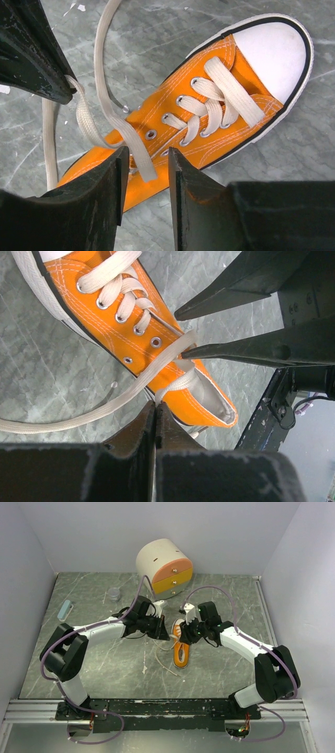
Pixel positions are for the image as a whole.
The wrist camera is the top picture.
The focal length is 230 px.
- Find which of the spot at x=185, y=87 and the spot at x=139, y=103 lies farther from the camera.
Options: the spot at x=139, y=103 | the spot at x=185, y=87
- the spot at x=139, y=103
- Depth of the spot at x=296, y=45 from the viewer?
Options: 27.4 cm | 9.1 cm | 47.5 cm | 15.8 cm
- 15.8 cm
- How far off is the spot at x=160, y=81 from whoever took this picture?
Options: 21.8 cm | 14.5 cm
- 21.8 cm
